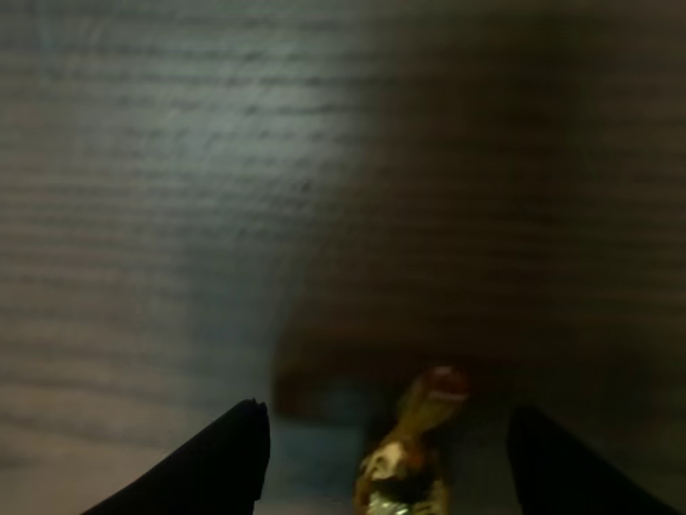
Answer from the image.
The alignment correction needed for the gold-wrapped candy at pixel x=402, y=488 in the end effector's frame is zero centimetres right and one centimetre down.
